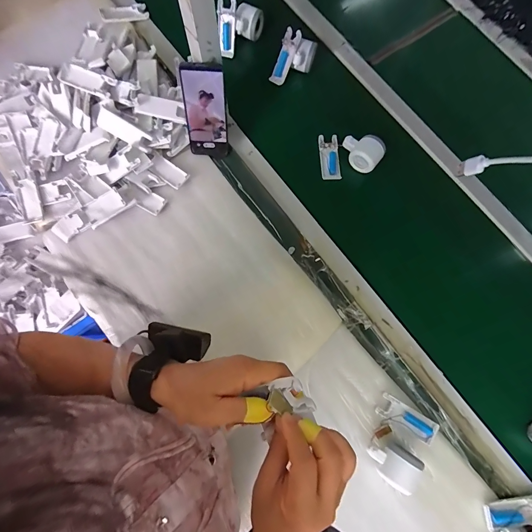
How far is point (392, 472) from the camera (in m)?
0.469
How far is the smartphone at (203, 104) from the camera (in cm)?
57.1
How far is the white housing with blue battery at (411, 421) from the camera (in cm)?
52.6
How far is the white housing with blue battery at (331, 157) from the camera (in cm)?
64.7
